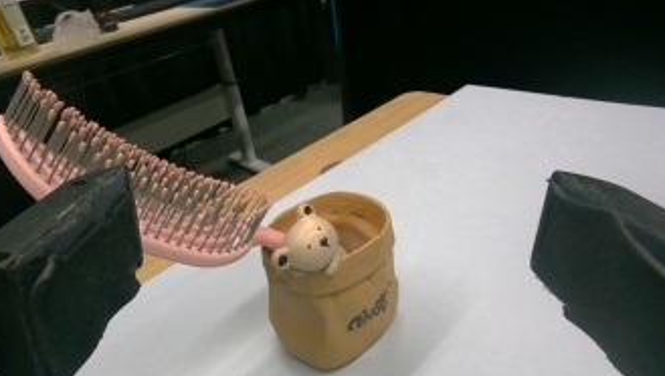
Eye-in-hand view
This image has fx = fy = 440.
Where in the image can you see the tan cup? x=338, y=284
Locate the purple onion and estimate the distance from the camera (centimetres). I can't tell, because I don't see any purple onion.
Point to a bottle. x=5, y=15
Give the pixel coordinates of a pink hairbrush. x=193, y=219
